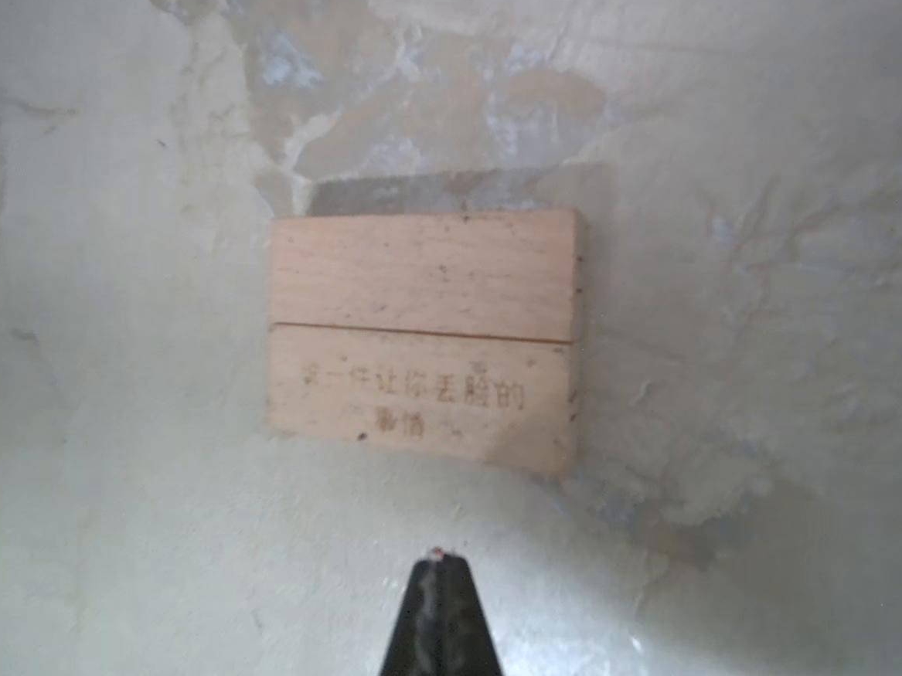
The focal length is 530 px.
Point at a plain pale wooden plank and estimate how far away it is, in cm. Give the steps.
Location: (444, 274)
Opposite edges: (424, 331), (427, 215)
Span in the image = √((427 - 424)² + (331 - 215)²) = 116 px
True span ≈ 2.4 cm
Distance = focal length × true span / span in the image = 530 × 2.4 / 116 = 11.0 cm
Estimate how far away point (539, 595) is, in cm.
11.8
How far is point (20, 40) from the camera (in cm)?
20.3
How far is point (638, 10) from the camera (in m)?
0.11
